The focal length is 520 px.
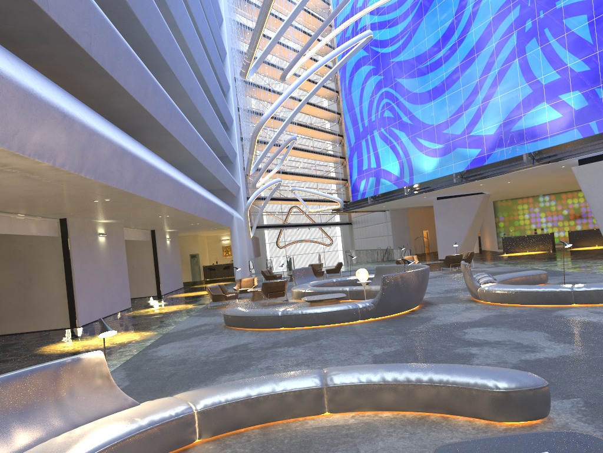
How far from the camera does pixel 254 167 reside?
29641 mm

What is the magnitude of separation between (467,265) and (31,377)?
34.9 ft

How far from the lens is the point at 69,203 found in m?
12.9

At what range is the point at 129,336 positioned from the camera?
13.2 metres

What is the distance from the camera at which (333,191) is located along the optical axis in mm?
58373

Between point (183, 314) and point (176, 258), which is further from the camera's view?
point (176, 258)

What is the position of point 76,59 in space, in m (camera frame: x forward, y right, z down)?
(12.33, -5.31, -4.35)

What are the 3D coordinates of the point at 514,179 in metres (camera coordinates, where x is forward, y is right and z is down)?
(27.28, 11.13, -3.38)

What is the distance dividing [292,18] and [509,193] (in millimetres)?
21236

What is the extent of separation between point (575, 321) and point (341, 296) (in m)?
5.84

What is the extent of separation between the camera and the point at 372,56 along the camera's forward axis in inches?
1455

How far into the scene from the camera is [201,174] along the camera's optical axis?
103ft

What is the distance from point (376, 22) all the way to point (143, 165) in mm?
28598

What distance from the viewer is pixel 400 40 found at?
3329cm

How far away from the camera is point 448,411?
5071 mm

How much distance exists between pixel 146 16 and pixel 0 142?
9.91 meters

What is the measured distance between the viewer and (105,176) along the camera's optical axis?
10.3 m

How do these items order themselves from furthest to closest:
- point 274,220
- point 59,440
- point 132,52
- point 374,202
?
point 274,220, point 374,202, point 132,52, point 59,440

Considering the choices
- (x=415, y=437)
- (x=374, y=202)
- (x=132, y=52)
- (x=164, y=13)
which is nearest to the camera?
(x=415, y=437)

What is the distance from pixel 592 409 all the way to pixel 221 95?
3090 centimetres

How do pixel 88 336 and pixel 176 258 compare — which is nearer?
pixel 88 336

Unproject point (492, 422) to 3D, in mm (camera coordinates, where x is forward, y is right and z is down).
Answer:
(4887, 1789, 1667)

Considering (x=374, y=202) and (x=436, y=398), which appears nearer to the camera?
(x=436, y=398)
